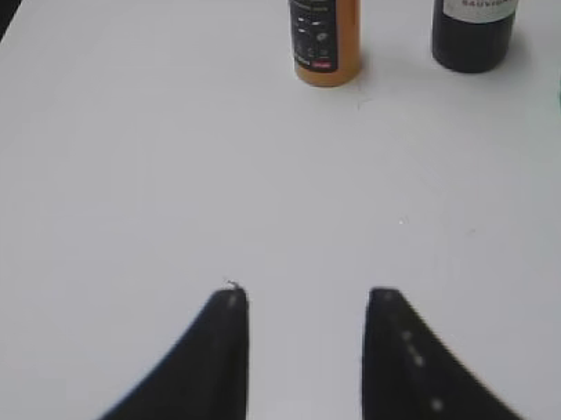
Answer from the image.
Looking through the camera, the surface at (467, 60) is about 510 mm away.
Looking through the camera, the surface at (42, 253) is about 438 mm away.
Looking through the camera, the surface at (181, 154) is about 488 mm away.
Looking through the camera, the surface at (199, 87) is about 534 mm away.
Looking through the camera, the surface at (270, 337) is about 391 mm away.
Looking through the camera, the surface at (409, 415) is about 85 mm away.
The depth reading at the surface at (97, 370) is 385 mm.
